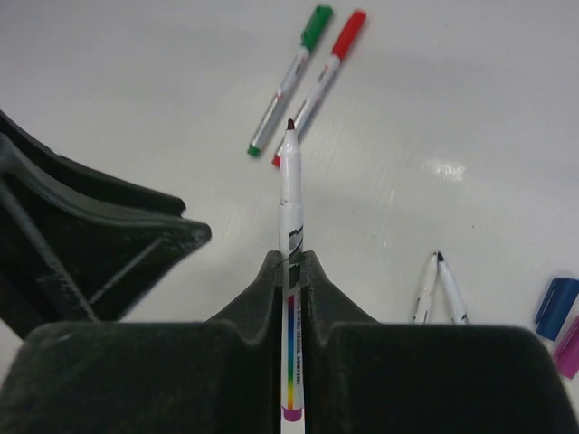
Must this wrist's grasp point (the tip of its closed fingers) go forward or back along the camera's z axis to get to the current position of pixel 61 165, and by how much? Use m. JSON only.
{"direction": "forward", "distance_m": 0.021}

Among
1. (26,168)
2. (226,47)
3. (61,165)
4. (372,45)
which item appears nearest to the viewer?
(26,168)

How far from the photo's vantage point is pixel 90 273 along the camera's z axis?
0.525 ft

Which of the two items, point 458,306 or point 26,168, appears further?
point 458,306

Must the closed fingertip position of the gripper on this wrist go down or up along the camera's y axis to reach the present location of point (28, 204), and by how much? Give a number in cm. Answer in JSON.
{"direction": "up", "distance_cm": 2.2}

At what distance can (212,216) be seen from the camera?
30.4 centimetres

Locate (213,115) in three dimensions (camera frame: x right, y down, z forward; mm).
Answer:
(-73, -95, 318)

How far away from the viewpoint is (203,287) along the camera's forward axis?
0.297m

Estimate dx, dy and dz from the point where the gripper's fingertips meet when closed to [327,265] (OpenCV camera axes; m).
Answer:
(0.025, 0.017, 0.121)

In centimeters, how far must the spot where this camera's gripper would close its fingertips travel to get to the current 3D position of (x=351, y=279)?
12.5

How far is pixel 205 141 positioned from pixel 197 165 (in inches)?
0.91

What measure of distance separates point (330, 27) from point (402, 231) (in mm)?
182

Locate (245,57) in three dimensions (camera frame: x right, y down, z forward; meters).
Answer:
(-0.045, -0.148, 0.317)

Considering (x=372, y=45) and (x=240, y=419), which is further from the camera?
(x=372, y=45)

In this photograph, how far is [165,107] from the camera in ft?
1.098

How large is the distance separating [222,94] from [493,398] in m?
0.327

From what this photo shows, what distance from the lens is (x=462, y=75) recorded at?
0.861 ft

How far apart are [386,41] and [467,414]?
306 millimetres

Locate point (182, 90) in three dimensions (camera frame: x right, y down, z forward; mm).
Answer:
(-106, -123, 332)

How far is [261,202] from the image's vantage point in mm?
293

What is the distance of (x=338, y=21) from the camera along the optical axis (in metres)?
0.297

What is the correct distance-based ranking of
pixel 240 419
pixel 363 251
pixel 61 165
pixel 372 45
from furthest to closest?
pixel 372 45, pixel 363 251, pixel 61 165, pixel 240 419

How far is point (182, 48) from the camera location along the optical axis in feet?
1.112

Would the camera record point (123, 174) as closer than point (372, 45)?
No

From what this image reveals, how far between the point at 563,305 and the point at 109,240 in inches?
10.22

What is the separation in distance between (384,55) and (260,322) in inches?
10.58

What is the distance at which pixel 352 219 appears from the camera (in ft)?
0.886
